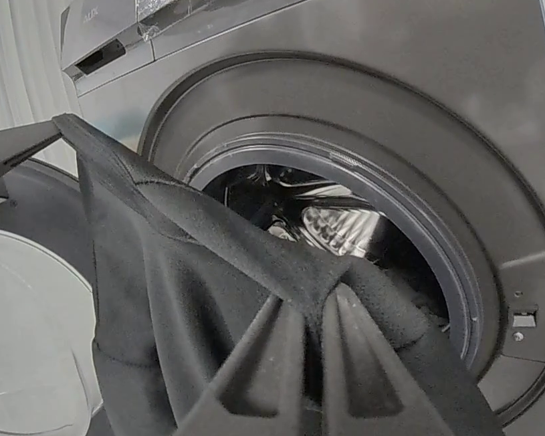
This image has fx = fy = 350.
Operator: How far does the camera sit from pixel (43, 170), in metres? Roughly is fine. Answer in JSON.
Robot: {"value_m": 0.36}
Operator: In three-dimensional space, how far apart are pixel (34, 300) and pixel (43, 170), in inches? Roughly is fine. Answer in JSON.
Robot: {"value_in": 6}
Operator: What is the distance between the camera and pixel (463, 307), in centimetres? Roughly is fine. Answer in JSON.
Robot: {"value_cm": 25}
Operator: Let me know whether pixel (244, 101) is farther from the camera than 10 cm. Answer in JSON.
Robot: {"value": true}
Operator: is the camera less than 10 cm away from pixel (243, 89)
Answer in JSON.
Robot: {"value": false}
